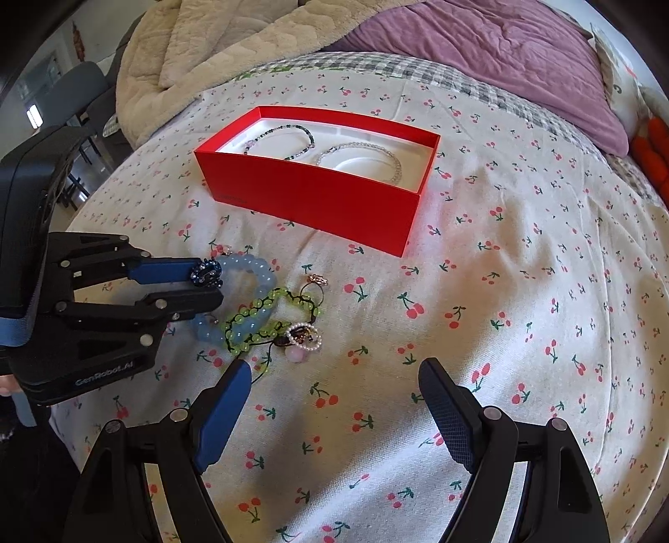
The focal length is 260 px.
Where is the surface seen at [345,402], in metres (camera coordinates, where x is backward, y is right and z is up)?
(-0.130, 0.005, -0.058)

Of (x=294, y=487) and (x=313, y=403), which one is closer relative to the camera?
(x=294, y=487)

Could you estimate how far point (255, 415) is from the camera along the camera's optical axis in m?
0.129

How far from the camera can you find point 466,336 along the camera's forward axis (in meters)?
0.130

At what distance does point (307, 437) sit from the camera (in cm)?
12.3

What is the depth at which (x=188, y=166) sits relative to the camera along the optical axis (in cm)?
23.9

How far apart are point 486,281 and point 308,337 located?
4.75 inches

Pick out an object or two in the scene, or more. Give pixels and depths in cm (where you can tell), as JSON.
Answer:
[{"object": "grey chair", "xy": [70, 87]}, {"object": "beige quilted blanket", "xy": [234, 45]}, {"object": "red box", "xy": [314, 196], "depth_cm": 15.7}, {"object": "purple cover", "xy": [480, 50]}]

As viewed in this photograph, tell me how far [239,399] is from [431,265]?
144mm

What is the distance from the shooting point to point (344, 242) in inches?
7.03

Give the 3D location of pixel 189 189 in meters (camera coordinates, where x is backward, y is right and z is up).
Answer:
(-0.212, -0.145, 0.104)

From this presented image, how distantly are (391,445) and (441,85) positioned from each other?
435mm

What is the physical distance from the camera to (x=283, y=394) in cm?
13.6

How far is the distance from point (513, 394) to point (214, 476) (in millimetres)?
183

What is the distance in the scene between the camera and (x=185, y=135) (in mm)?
296

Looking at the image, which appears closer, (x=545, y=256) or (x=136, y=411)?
(x=136, y=411)

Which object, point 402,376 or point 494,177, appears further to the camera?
point 494,177

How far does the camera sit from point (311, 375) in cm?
14.1
